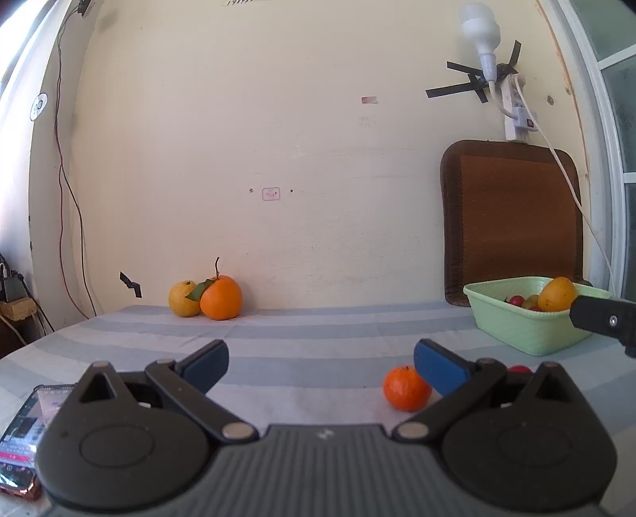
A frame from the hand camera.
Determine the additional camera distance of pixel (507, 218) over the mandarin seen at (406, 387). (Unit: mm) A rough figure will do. 295mm
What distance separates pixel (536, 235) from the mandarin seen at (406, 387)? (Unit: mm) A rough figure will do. 513mm
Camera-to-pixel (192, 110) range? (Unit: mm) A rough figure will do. 512mm
